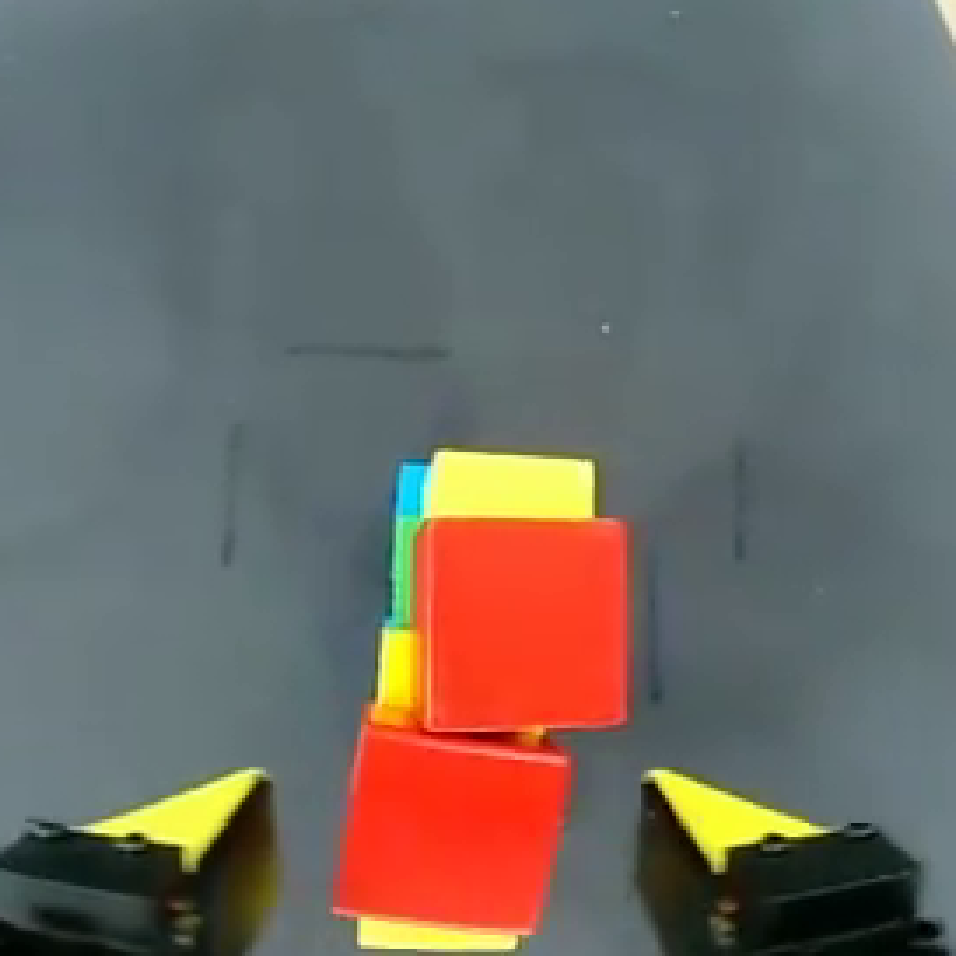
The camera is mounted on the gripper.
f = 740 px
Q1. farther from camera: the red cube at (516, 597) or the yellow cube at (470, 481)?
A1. The yellow cube

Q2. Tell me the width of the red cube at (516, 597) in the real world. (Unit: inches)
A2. 1.2 in

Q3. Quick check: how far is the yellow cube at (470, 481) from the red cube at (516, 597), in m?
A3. 0.036 m

